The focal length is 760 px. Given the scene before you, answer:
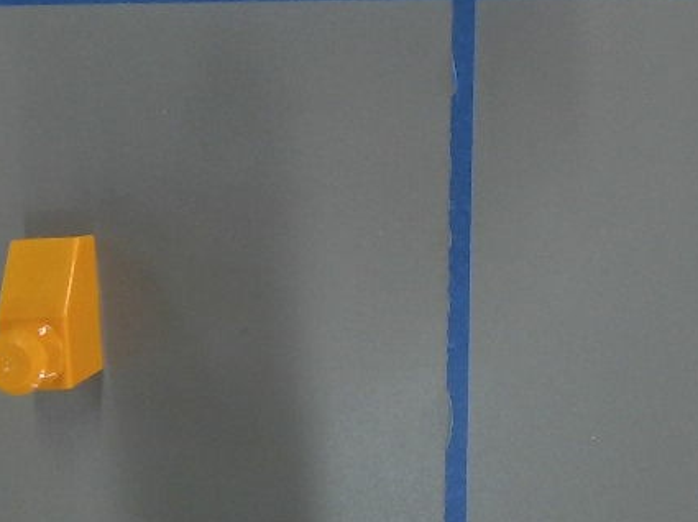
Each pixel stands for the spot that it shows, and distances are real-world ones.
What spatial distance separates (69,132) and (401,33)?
6.11 inches

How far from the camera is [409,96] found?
0.334 meters

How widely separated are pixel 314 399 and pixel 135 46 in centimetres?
17.8

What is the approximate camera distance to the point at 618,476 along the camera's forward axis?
348 mm

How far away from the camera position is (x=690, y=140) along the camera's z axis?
13.08 inches

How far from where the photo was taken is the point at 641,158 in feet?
1.094

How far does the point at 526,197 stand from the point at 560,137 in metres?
0.030

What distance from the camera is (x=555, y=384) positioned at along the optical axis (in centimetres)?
34.4

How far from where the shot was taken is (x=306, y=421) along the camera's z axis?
35.0 cm

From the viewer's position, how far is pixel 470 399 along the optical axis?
13.64 inches

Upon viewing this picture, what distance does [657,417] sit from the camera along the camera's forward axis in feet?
1.130

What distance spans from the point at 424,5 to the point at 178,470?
0.238 m

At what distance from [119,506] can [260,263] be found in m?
0.134

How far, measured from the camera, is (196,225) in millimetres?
342

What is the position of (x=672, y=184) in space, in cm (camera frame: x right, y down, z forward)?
(14.1, -3.3, 33.4)

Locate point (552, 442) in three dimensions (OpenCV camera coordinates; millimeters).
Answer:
(92, 82, 347)

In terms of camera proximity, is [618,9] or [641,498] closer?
[618,9]

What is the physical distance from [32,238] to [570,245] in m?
0.244

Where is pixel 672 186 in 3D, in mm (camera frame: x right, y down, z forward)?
(141, -33, 334)
